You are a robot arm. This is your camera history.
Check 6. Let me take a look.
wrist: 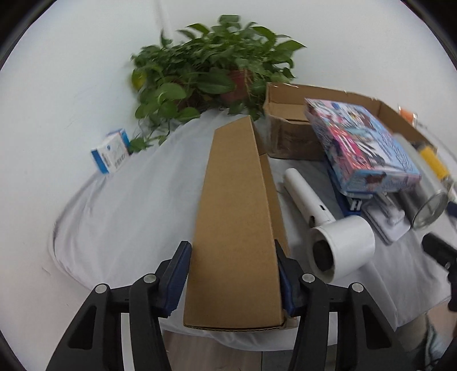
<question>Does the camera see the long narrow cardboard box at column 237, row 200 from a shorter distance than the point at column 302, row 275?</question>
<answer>No.</answer>
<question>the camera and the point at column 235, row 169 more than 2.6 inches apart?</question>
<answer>Yes.</answer>
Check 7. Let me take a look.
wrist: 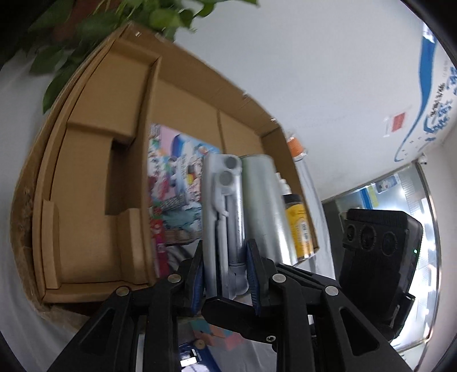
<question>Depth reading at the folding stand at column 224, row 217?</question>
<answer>~4 inches.</answer>
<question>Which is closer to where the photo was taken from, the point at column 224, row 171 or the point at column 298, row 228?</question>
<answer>The point at column 224, row 171.</answer>
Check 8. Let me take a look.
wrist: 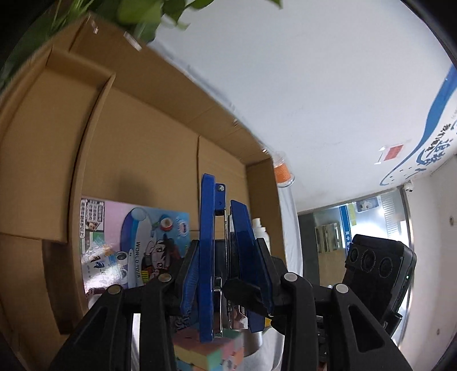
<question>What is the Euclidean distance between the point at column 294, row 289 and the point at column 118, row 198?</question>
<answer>~7 inches.</answer>
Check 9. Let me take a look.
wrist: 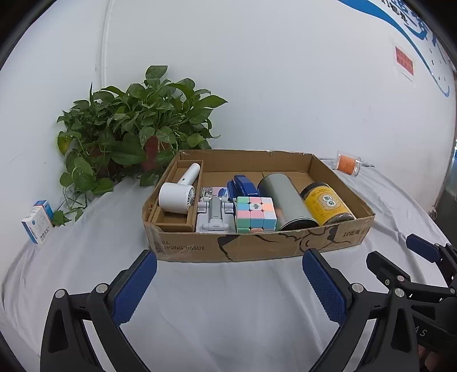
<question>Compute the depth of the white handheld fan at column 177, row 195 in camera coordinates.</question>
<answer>~12 inches.</answer>
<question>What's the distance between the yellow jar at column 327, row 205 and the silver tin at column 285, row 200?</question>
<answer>~3 inches.</answer>
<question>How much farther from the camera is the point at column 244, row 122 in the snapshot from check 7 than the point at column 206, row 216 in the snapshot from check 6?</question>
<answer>10 inches.</answer>
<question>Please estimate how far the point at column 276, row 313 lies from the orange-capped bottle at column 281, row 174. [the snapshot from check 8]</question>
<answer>~23 inches.</answer>
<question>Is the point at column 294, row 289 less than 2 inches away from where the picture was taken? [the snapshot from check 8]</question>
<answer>No.</answer>
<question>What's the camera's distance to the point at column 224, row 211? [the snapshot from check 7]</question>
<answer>~4 inches.</answer>
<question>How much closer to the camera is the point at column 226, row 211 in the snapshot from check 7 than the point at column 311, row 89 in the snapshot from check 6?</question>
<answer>11 inches.</answer>
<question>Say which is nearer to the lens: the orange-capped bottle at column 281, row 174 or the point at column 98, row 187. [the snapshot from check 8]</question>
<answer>The point at column 98, row 187.</answer>
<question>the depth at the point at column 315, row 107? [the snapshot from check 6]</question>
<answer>~9 inches.</answer>
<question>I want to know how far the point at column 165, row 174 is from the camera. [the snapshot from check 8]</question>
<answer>~9 inches.</answer>
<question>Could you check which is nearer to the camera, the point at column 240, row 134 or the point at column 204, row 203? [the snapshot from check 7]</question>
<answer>The point at column 204, row 203.</answer>
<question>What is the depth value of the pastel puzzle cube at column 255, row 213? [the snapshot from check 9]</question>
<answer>~9 inches.</answer>
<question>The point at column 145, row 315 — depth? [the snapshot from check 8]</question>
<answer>~2 inches.</answer>
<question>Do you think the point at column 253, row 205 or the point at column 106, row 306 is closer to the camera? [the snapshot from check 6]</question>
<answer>The point at column 106, row 306.</answer>
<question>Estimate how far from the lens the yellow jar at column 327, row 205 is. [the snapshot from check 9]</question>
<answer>~10 inches.</answer>
